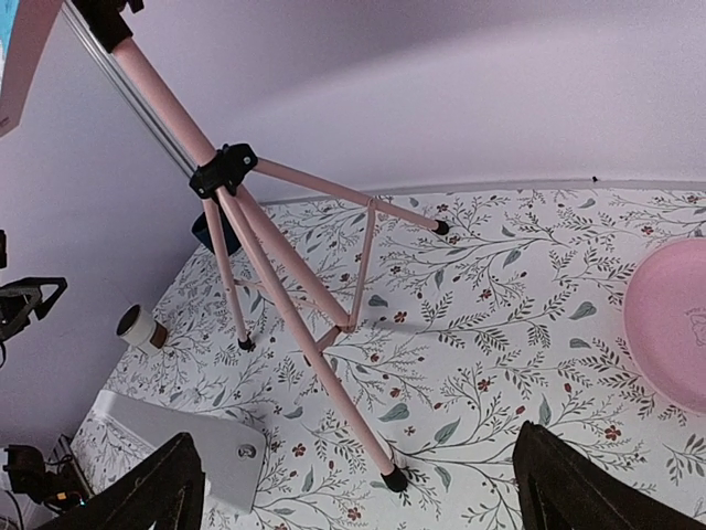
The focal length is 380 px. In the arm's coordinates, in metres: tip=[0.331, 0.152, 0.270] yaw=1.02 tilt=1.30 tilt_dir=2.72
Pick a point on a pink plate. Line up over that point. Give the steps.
Pink plate: at (665, 297)
Where the gripper would land: (493, 525)
Offset right in the image ≈ 0.230 m
Offset up in the image ≈ 0.154 m
Image right, in the arm's axes = (cos(yaw), sin(yaw)) = (cos(1.02), sin(1.02)) = (0.523, 0.852)
Image up, in the arm's axes = (-sin(yaw), cos(yaw)) = (-0.852, 0.523)
Move = offset right × image right + offset up × image up = 0.230 × (0.523, 0.852) + 0.154 × (-0.852, 0.523) = (-0.011, 0.277) m
Goal = tip + move = (0.331, 0.152) + (-0.011, 0.277) = (0.320, 0.429) m
Distance to move = √((-0.011)² + 0.277²) = 0.277 m
Lined up already (within 0.02 m)? 0.277 ≥ 0.02, so no
